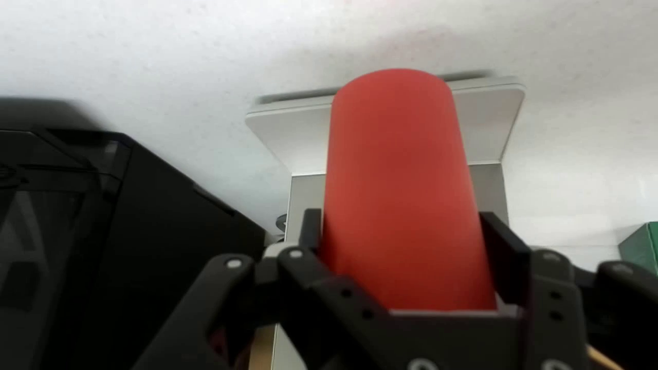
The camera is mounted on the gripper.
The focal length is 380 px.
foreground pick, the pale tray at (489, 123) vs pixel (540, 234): the pale tray at (489, 123)
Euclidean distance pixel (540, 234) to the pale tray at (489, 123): 37.1 centimetres
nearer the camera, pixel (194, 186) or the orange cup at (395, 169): the orange cup at (395, 169)
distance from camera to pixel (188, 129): 33.4 centimetres
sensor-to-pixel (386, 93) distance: 17.2 centimetres
